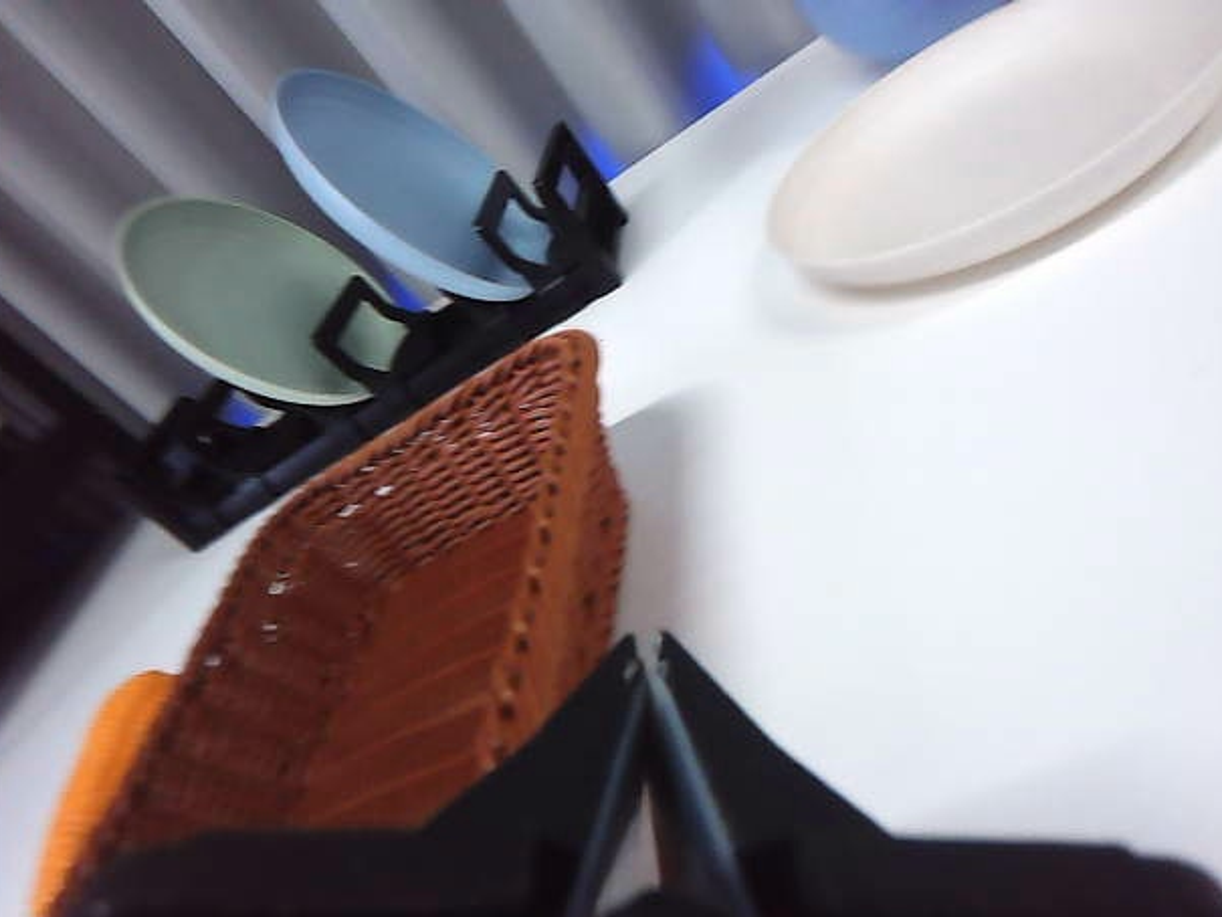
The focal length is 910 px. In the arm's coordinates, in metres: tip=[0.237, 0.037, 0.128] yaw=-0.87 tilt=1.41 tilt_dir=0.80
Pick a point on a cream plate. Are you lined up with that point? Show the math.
Cream plate: at (1019, 132)
Where the gripper would land if lowered straight down: below the picture
Error right in the picture ≈ 0.138 m
Error up in the picture ≈ 0.327 m
Picture right, in the arm's axes = (cos(yaw), sin(yaw)) = (cos(-0.87), sin(-0.87)) = (0.645, -0.764)
Picture up, in the arm's axes = (-sin(yaw), cos(yaw)) = (0.764, 0.645)
Move = error right · picture right + error up · picture up = 0.138 · (0.645, -0.764) + 0.327 · (0.764, 0.645) = (0.339, 0.105) m
Target = tip + move = (0.237, 0.037) + (0.339, 0.105) = (0.576, 0.142) m
Distance to move = √(0.339² + 0.105²) = 0.355 m
Lined up (within 0.02 m)? 0.355 ≥ 0.02, so no
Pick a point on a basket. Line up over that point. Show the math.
Basket: at (390, 627)
Where the gripper would land if lowered straight down: below the picture
Error right in the picture ≈ -0.192 m
Error up in the picture ≈ 0.219 m
Picture right, in the arm's axes = (cos(yaw), sin(yaw)) = (cos(-0.87), sin(-0.87)) = (0.645, -0.764)
Picture up, in the arm's axes = (-sin(yaw), cos(yaw)) = (0.764, 0.645)
Move = error right · picture right + error up · picture up = -0.192 · (0.645, -0.764) + 0.219 · (0.764, 0.645) = (0.043, 0.288) m
Target = tip + move = (0.237, 0.037) + (0.043, 0.288) = (0.280, 0.325) m
Distance to move = √(0.043² + 0.288²) = 0.291 m
Lined up already (within 0.02 m)? 0.291 ≥ 0.02, so no
